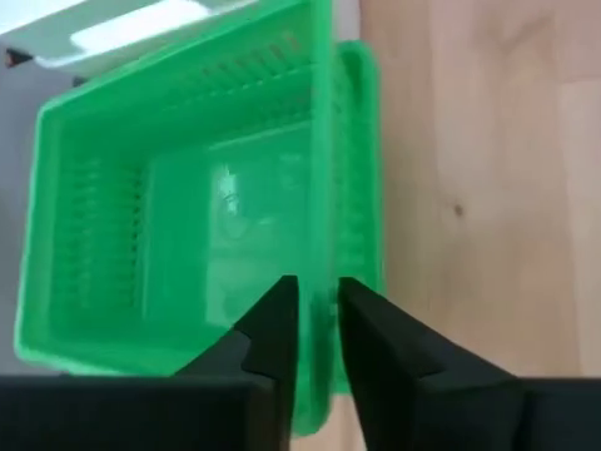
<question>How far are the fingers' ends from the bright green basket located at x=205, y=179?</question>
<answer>12.7cm</answer>
